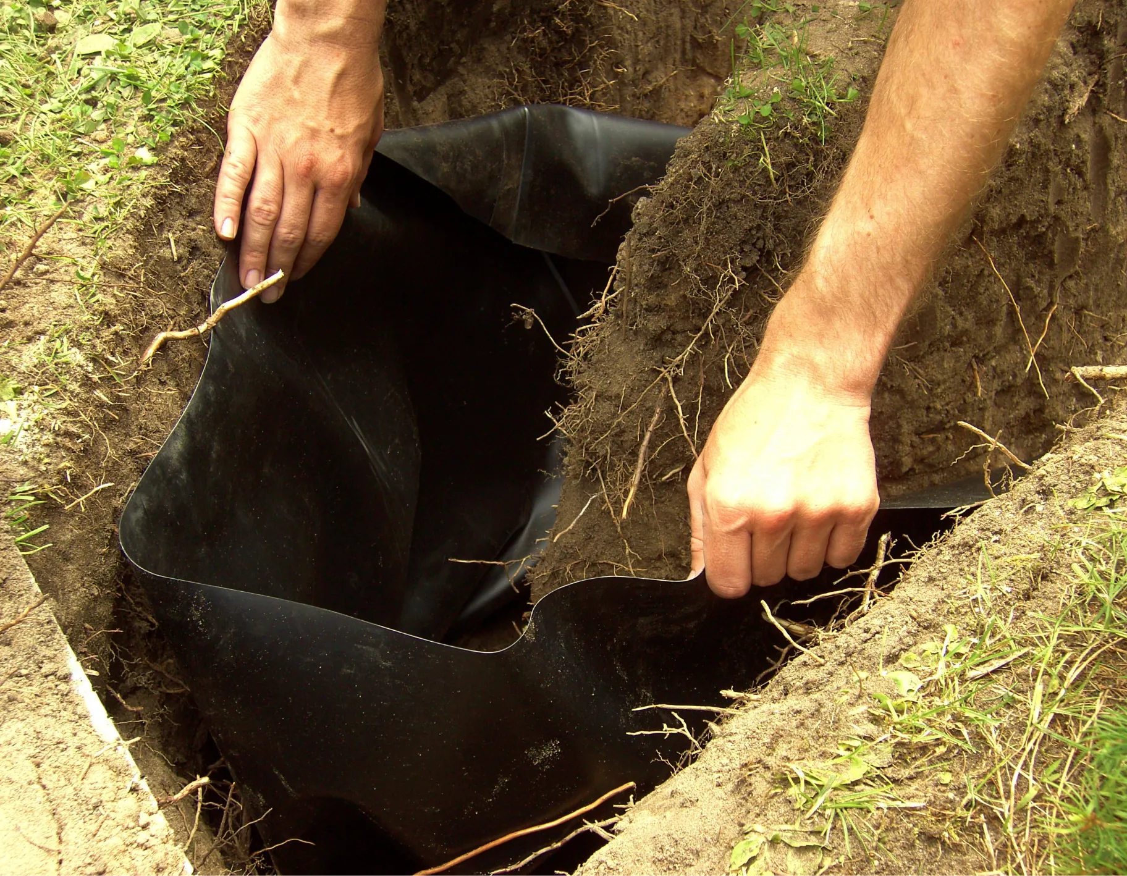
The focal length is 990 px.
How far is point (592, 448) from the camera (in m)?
0.670
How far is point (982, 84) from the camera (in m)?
0.514
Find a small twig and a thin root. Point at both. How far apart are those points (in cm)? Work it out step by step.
Small twig: at (527, 831), depth ≈ 55.7 cm
Thin root: at (211, 318), depth ≈ 59.0 cm
Gap in the image plane ≈ 34.7 cm
Depth gap = 59.0 − 55.7 = 3.3 cm
Total distance = √(gap in the image plane² + depth gap²) = √(34.7² + 3.3²) = 34.9 cm
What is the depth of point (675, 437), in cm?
66.1
